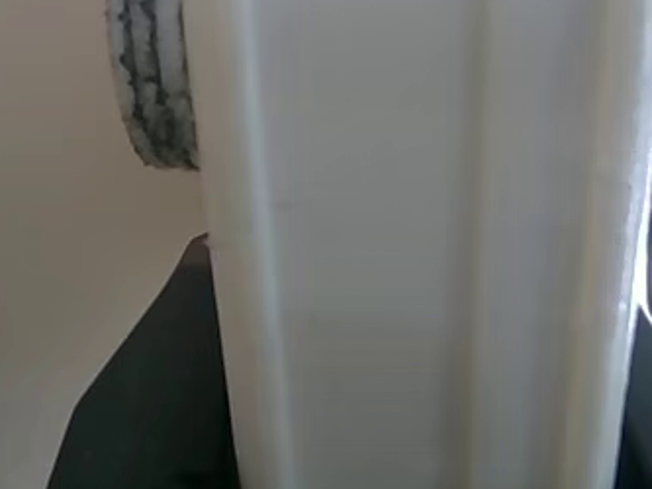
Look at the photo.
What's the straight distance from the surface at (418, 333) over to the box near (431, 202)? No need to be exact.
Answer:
9 millimetres
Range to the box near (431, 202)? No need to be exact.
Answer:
53 millimetres
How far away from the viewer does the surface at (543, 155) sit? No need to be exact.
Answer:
53 millimetres
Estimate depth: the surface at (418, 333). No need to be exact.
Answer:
55 millimetres
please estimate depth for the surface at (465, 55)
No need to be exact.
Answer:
51 millimetres
